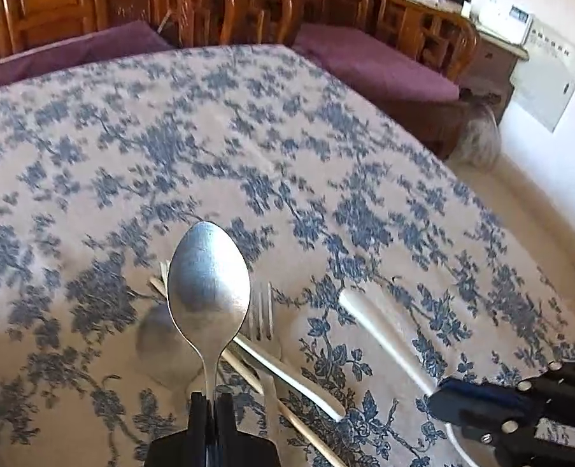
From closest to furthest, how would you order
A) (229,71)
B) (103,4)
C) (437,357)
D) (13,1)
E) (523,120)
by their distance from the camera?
(437,357)
(229,71)
(13,1)
(103,4)
(523,120)

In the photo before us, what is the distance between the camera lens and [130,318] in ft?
0.787

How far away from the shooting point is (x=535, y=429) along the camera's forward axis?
14.2cm

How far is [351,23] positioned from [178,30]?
2.586ft

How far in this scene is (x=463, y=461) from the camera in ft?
0.708

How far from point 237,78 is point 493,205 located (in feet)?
4.322

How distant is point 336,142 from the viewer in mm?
457

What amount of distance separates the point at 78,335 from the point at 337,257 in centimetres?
20.7

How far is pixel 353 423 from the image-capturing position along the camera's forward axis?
0.221 meters

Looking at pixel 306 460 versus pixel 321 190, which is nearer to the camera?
pixel 306 460

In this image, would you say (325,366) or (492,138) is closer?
(325,366)

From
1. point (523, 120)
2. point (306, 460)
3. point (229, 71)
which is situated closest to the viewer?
point (306, 460)

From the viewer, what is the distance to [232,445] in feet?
0.279

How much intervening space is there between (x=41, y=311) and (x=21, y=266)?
5.0 cm

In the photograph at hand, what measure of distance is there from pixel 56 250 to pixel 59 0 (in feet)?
3.494

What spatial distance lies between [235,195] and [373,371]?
0.627ft

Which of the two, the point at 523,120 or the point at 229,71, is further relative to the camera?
the point at 523,120

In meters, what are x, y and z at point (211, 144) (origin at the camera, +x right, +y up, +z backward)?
(-0.076, 0.095, -0.402)

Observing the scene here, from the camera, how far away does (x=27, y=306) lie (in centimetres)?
22.7

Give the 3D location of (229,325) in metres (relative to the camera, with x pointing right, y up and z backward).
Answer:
(-0.020, -0.032, -0.133)

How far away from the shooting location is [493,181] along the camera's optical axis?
163.0 cm

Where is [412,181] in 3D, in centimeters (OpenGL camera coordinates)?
(14.3, 6.2, -43.2)

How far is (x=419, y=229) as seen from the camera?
374 millimetres
